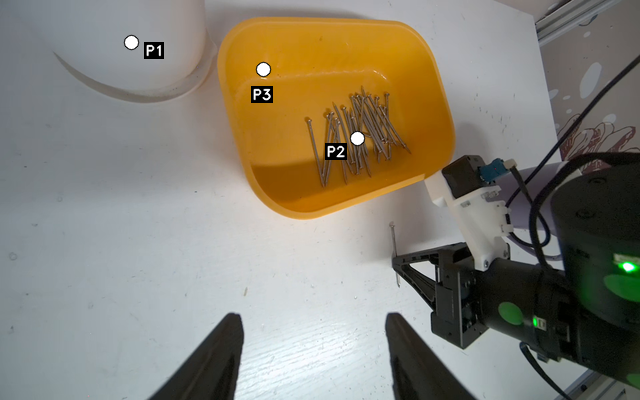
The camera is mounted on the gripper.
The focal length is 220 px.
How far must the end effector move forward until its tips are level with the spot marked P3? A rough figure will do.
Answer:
about 21 cm
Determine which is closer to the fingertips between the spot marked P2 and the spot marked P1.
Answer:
the spot marked P1
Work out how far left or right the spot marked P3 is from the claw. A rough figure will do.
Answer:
left 6 cm
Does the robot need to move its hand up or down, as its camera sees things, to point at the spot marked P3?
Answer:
up
